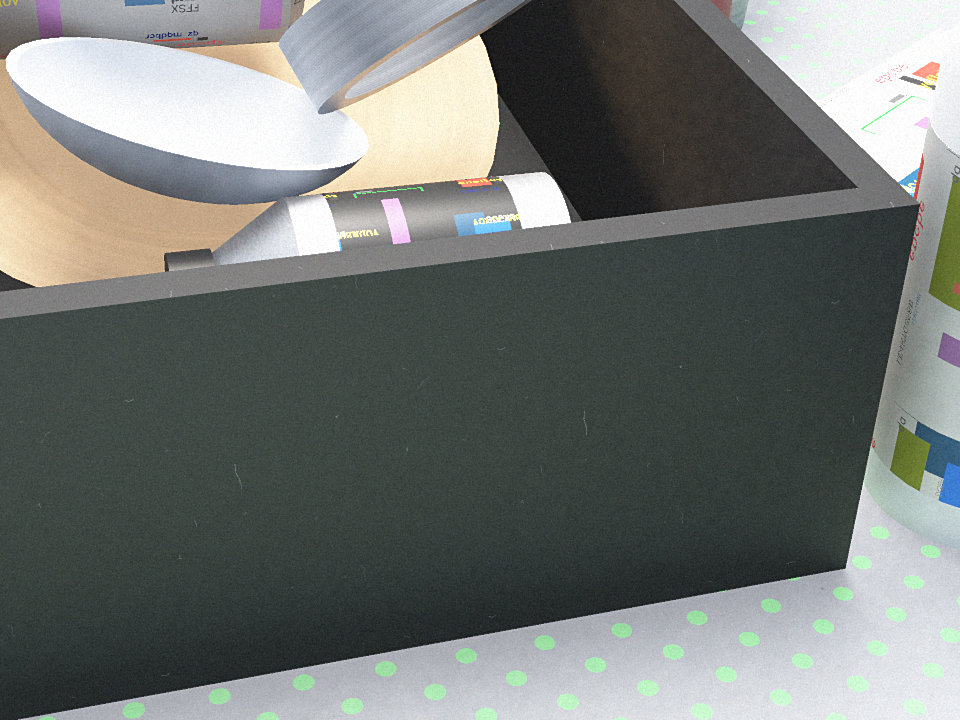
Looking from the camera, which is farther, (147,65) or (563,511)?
(147,65)

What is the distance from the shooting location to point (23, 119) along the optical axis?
1.794 ft

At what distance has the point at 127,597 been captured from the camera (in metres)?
0.39

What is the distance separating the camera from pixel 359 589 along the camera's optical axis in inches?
16.04

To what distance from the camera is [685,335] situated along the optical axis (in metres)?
0.39

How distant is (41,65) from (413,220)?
0.439 ft

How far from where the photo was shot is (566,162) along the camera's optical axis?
2.043 feet

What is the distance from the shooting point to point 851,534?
1.466ft

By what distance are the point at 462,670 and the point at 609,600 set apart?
47 millimetres

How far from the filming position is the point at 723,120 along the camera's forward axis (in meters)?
0.47

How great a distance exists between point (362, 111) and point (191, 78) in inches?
3.06

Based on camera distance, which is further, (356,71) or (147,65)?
(147,65)

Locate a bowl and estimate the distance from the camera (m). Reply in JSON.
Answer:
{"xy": [182, 119], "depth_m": 0.524}

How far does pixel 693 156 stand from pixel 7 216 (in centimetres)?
22.2

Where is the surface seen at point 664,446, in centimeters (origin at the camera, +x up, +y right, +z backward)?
(-2.2, 4.8, -40.8)

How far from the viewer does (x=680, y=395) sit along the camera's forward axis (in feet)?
1.31

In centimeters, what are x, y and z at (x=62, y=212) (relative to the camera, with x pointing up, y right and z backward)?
(4.9, -13.9, -52.4)
